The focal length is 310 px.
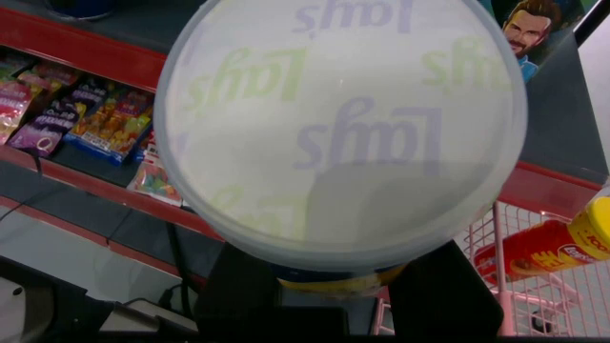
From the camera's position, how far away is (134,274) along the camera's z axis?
1067 millimetres

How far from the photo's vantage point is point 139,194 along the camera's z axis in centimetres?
67.5

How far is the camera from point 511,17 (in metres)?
0.189

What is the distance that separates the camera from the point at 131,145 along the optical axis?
0.708m

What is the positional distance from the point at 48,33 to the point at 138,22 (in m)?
0.095

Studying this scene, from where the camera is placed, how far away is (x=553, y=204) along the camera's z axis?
0.868 feet

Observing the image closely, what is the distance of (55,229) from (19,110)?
55.4 centimetres

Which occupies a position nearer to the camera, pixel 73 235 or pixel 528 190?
pixel 528 190

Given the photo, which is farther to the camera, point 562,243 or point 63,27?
point 562,243

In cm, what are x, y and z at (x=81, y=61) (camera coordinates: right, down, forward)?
(-23.1, -11.8, 32.7)

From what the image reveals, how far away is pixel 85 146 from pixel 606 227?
2.997 ft

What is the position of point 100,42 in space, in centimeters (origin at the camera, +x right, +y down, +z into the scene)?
(-20.1, -13.1, 31.1)

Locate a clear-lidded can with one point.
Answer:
(343,124)

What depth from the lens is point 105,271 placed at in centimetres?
107.1

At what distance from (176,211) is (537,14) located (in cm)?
65.9

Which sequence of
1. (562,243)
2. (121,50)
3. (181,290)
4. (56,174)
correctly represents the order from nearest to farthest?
(121,50) → (562,243) → (56,174) → (181,290)

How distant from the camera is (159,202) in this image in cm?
67.0

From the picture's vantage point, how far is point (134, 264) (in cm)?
108.1
